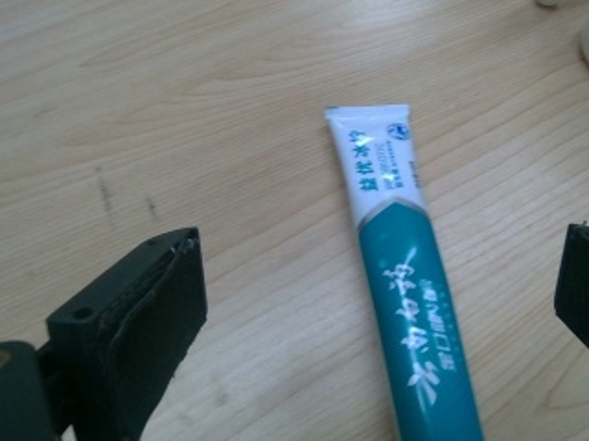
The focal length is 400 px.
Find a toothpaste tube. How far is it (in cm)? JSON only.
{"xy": [437, 418], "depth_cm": 14.0}
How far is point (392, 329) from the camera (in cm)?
15.6
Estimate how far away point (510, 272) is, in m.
0.184
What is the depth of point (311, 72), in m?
0.239
